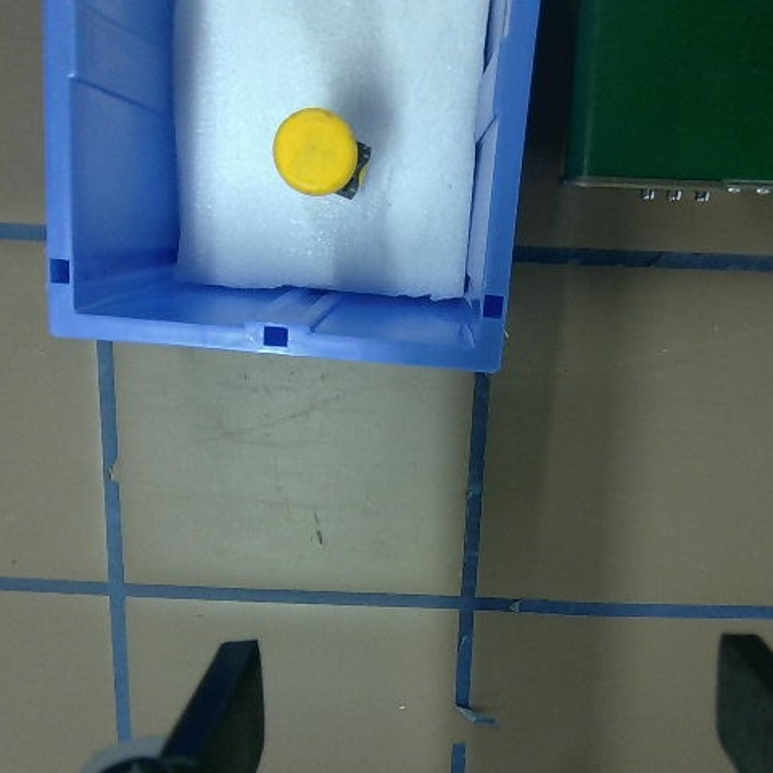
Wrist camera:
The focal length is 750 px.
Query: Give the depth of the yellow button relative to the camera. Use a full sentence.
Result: In this image, the depth of the yellow button is roughly 338mm.
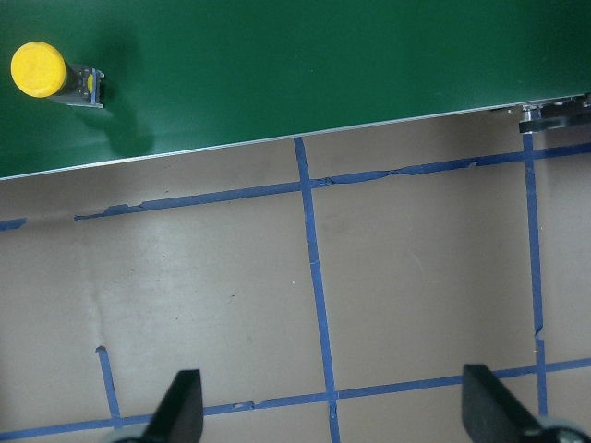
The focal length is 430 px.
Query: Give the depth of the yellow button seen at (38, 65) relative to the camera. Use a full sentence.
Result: In this image, the depth of the yellow button seen at (38, 65) is roughly 304mm.
